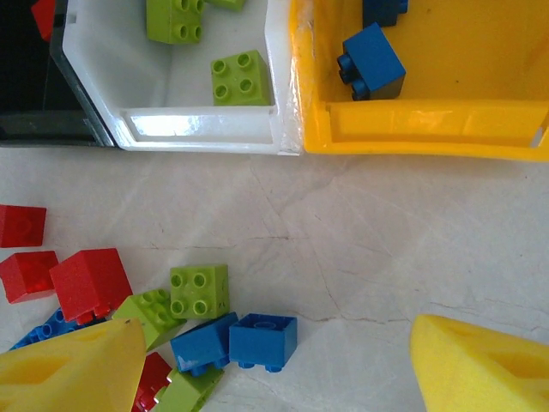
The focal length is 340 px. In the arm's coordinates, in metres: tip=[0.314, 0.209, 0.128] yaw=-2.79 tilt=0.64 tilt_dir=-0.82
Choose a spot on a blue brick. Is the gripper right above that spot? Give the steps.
Blue brick: at (263, 339)
Spot straight below the gripper: (328, 287)
Offset right in the image ≈ -0.030 m
Offset up in the image ≈ -0.025 m
Image right, in the arm's axes = (cos(yaw), sin(yaw)) = (cos(-2.79), sin(-2.79)) = (-0.939, -0.344)
Image up, in the arm's axes = (-sin(yaw), cos(yaw)) = (0.344, -0.939)
Move = offset right × image right + offset up × image up = -0.030 × (-0.939, -0.344) + (-0.025) × (0.344, -0.939) = (0.020, 0.034) m
Target = tip + move = (0.314, 0.209) + (0.020, 0.034) = (0.334, 0.243) m
Length of the move = √(0.020² + 0.034²) = 0.039 m
Lined up (within 0.02 m)? 0.039 ≥ 0.02, so no
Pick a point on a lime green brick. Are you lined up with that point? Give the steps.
Lime green brick: at (199, 287)
Spot straight below the gripper: (328, 287)
Offset right in the image ≈ -0.073 m
Offset up in the image ≈ 0.000 m
Image right, in the arm's axes = (cos(yaw), sin(yaw)) = (cos(-2.79), sin(-2.79)) = (-0.939, -0.344)
Image up, in the arm's axes = (-sin(yaw), cos(yaw)) = (0.344, -0.939)
Move = offset right × image right + offset up × image up = -0.073 × (-0.939, -0.344) + 0.000 × (0.344, -0.939) = (0.069, 0.025) m
Target = tip + move = (0.314, 0.209) + (0.069, 0.025) = (0.383, 0.234) m
Length of the move = √(0.069² + 0.025²) = 0.073 m
Lined up (within 0.02 m)? 0.073 ≥ 0.02, so no
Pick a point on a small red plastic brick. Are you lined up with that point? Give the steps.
Small red plastic brick: at (90, 281)
Spot straight below the gripper: (328, 287)
Offset right in the image ≈ -0.149 m
Offset up in the image ≈ 0.003 m
Image right, in the arm's axes = (cos(yaw), sin(yaw)) = (cos(-2.79), sin(-2.79)) = (-0.939, -0.344)
Image up, in the arm's axes = (-sin(yaw), cos(yaw)) = (0.344, -0.939)
Move = offset right × image right + offset up × image up = -0.149 × (-0.939, -0.344) + 0.003 × (0.344, -0.939) = (0.141, 0.048) m
Target = tip + move = (0.314, 0.209) + (0.141, 0.048) = (0.455, 0.257) m
Length of the move = √(0.141² + 0.048²) = 0.149 m
Lined up (within 0.02 m)? 0.149 ≥ 0.02, so no
